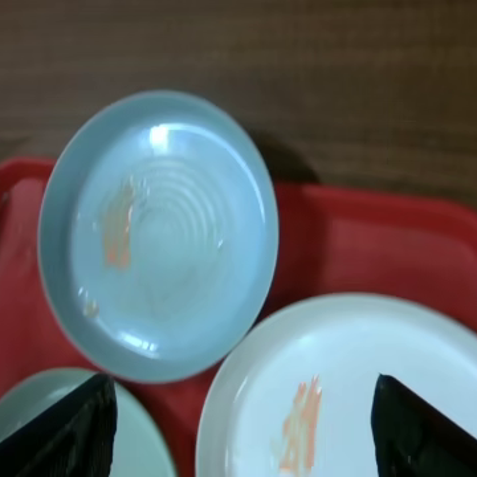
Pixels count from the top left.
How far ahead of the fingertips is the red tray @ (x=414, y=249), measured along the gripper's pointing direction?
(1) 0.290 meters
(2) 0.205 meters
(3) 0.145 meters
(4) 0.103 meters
(3)
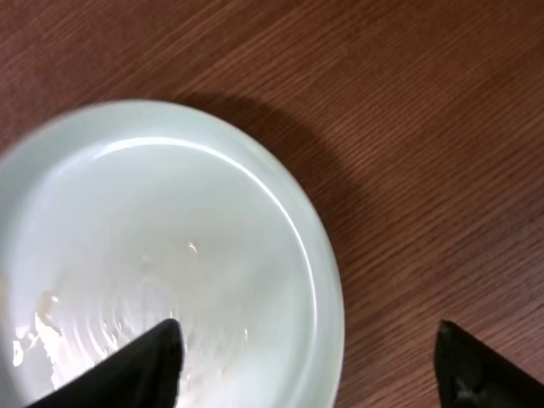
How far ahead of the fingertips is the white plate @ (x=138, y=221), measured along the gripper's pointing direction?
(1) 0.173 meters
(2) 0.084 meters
(2)
